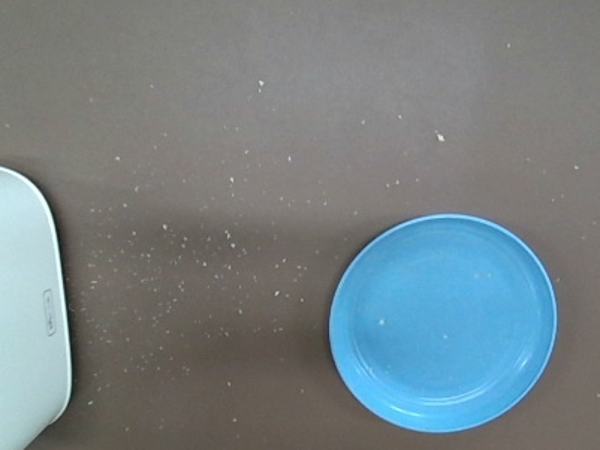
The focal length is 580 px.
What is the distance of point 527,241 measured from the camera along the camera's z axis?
0.500 meters

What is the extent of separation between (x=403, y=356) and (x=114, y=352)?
0.259m

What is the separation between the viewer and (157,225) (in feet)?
1.664

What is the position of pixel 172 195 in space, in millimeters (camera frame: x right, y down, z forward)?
(-106, -24, 504)

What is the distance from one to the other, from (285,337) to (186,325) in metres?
0.088

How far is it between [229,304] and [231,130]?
0.149m

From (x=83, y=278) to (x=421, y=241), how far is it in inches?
11.56

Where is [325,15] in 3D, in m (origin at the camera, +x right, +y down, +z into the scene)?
(0.021, -0.168, 0.481)

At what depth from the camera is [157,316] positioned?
0.518 m

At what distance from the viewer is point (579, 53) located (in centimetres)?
47.8

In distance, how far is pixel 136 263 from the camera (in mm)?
512

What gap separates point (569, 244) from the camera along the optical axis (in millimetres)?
499

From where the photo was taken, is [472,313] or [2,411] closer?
[2,411]

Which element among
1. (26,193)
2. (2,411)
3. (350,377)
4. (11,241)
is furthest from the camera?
(350,377)

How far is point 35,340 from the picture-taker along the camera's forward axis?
449 mm

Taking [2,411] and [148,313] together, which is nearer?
[2,411]

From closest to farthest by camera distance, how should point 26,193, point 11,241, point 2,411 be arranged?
point 2,411 < point 11,241 < point 26,193

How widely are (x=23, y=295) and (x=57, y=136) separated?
0.139 metres

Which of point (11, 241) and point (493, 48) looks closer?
point (11, 241)

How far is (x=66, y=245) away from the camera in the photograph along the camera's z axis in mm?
511

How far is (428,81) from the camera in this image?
0.485 m

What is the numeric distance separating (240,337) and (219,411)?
75 millimetres

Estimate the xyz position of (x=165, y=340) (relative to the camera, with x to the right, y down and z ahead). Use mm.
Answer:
(-119, 103, 521)
